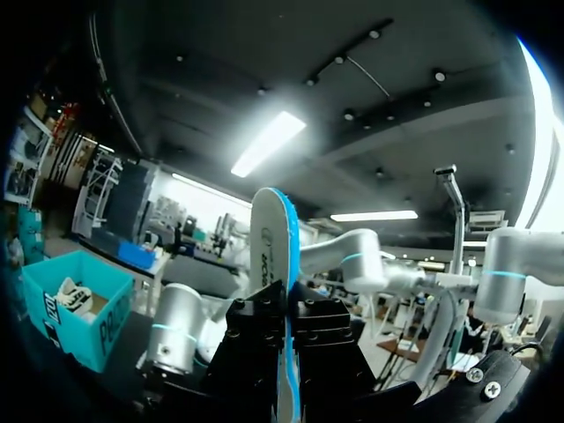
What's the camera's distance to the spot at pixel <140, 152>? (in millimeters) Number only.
3744
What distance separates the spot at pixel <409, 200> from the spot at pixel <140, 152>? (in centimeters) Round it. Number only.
680
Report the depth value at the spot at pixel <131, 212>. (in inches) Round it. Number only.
50
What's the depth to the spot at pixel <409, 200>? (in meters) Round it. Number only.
3.30
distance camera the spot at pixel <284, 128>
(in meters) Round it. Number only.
1.83
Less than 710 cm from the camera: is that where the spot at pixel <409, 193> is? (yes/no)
yes
